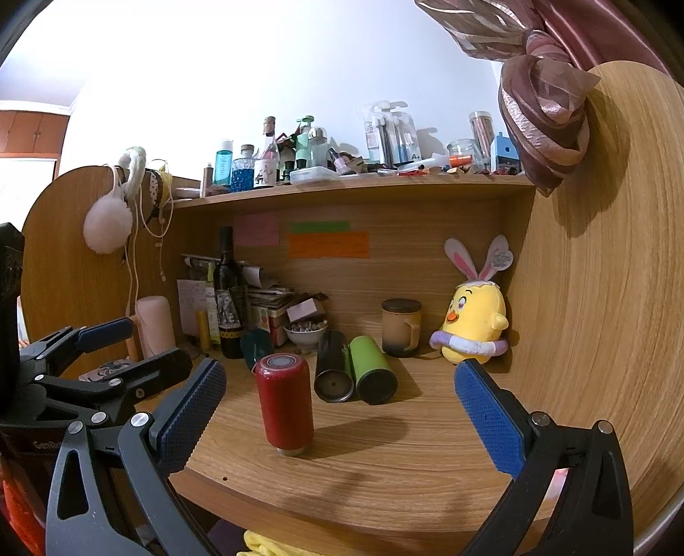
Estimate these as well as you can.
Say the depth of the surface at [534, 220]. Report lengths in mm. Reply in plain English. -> The surface at [534, 220] lies at roughly 358 mm from the camera.
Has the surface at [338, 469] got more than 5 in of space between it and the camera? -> Yep.
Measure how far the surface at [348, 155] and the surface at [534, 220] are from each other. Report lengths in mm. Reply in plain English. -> The vector from the surface at [348, 155] to the surface at [534, 220] has a length of 411 mm.
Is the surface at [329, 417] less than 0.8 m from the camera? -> Yep.
